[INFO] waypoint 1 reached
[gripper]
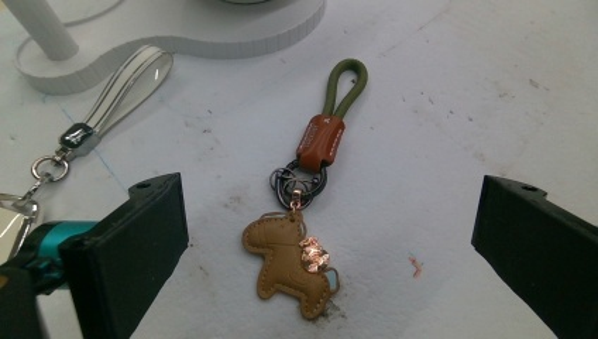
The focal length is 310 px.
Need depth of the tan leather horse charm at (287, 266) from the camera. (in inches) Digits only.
6.2
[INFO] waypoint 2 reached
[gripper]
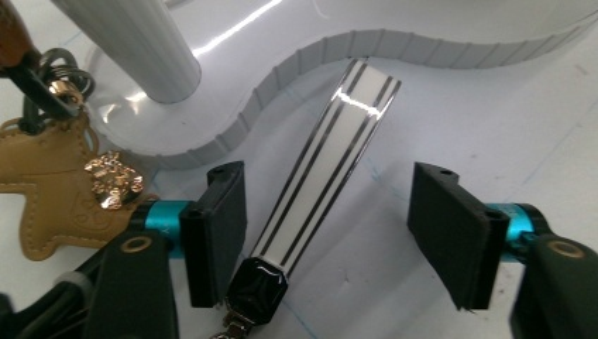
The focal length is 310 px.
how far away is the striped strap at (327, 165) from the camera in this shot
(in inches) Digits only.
3.6
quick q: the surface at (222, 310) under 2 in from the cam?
no
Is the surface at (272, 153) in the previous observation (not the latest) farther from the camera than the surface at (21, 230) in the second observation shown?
yes
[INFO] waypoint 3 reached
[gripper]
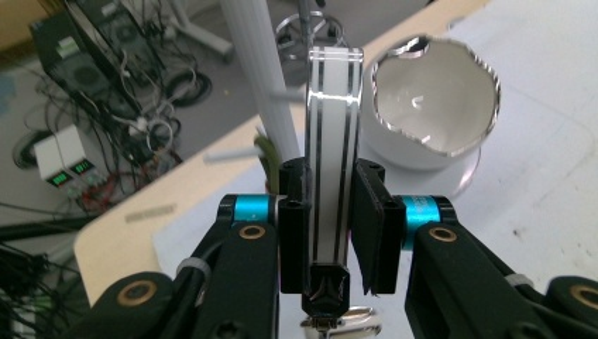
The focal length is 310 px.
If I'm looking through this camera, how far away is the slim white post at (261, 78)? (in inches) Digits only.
6.4
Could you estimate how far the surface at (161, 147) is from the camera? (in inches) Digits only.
50.0
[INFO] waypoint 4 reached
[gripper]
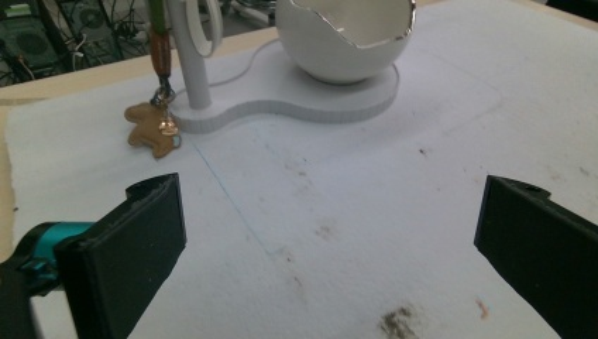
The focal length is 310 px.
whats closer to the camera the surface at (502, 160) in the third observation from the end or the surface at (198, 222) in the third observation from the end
surface at (198, 222) in the third observation from the end
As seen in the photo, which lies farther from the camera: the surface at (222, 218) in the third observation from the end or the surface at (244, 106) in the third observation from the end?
surface at (244, 106) in the third observation from the end
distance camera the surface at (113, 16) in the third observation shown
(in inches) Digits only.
50.2
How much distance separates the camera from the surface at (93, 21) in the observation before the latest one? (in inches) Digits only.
49.8
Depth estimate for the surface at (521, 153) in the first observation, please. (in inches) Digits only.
8.2
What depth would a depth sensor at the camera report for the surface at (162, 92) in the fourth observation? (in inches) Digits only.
10.2
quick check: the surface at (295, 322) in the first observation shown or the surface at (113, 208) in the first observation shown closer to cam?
surface at (295, 322) in the first observation shown
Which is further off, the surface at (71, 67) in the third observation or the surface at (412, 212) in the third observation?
surface at (71, 67) in the third observation
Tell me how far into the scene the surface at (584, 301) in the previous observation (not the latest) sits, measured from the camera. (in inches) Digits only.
2.1
